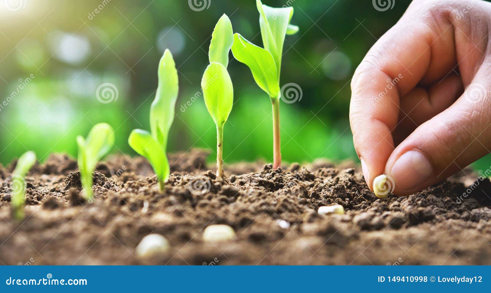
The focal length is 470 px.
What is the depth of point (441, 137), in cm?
17.2
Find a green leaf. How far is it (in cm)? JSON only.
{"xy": [164, 99], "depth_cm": 15.1}
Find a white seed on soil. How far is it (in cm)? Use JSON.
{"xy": [152, 246], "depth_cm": 12.2}
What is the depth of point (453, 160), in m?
0.178
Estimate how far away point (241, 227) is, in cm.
13.8
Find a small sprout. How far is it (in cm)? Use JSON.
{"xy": [219, 81], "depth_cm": 16.3}
